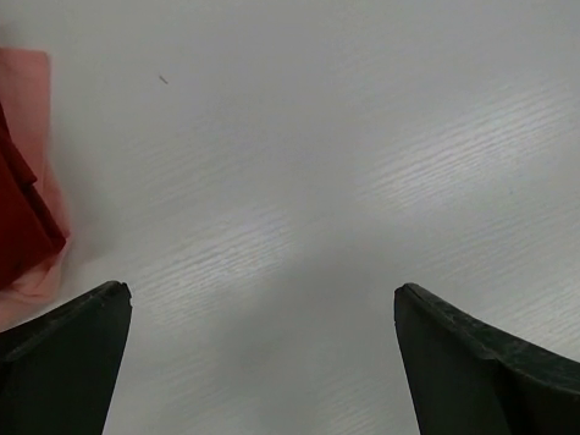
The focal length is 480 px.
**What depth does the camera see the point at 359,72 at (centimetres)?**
28.7 centimetres

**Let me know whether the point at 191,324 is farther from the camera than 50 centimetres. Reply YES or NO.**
NO

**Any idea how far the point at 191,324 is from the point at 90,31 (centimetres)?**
18.4 centimetres

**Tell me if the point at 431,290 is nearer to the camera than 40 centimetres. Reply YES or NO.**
YES

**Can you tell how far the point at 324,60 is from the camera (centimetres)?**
28.8 centimetres

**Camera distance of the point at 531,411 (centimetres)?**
6.9 centimetres

